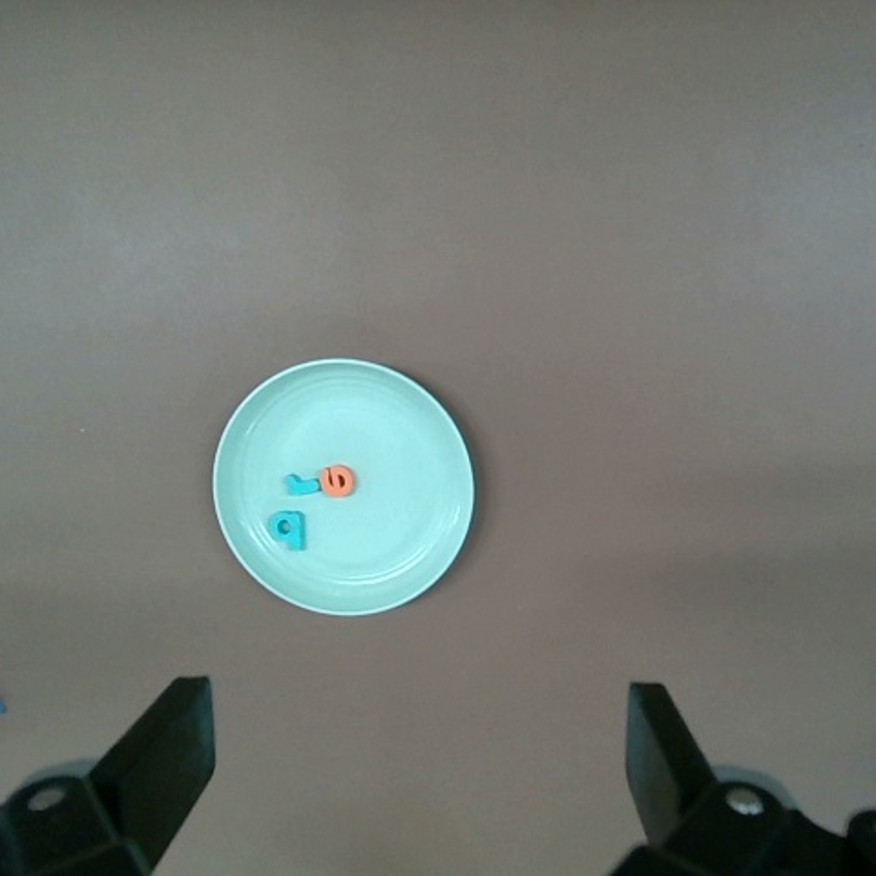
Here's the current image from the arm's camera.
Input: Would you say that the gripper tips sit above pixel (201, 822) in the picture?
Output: yes
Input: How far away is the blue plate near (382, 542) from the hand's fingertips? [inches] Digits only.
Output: 15.8
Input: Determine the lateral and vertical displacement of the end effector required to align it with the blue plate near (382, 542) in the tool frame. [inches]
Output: 2.3 left; 2.6 down
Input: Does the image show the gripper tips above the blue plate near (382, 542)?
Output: no
